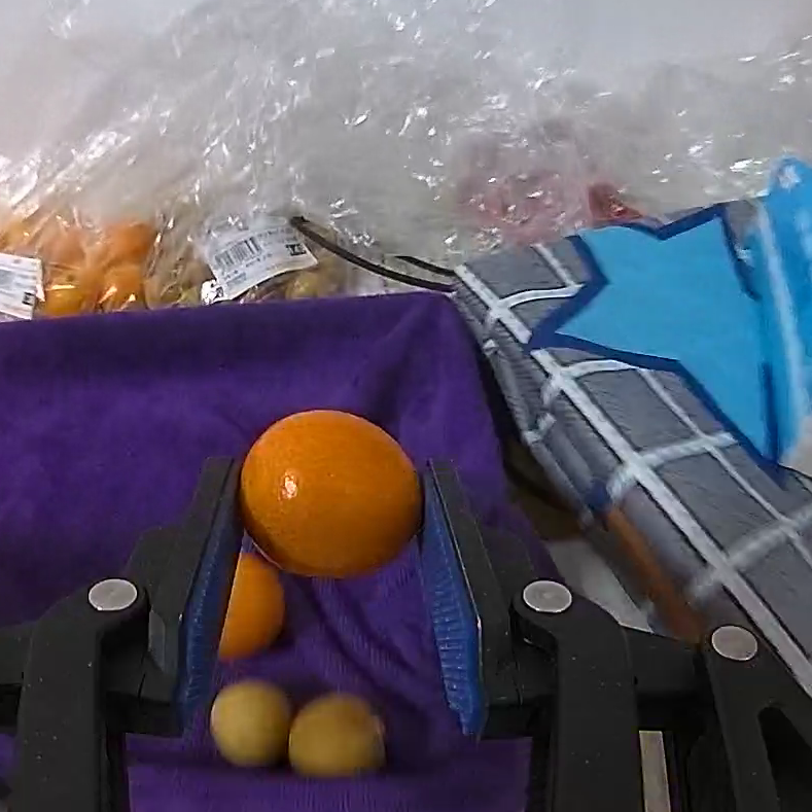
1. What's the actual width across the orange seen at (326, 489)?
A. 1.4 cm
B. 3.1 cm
B
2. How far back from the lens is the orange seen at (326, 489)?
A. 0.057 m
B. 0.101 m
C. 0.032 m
B
